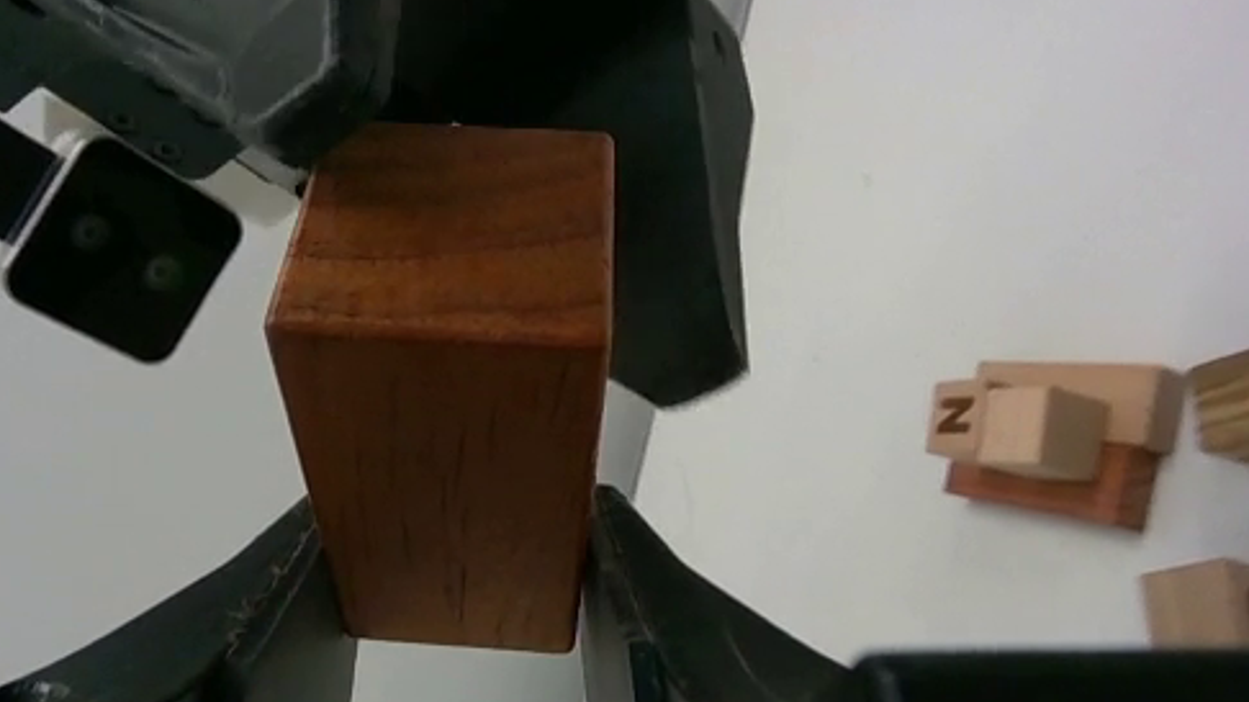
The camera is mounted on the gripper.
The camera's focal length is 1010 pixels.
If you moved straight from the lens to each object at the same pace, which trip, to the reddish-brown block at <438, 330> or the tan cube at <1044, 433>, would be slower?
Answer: the tan cube
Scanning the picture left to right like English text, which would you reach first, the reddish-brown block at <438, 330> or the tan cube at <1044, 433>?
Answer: the reddish-brown block
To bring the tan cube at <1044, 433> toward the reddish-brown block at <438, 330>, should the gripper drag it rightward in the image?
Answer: no
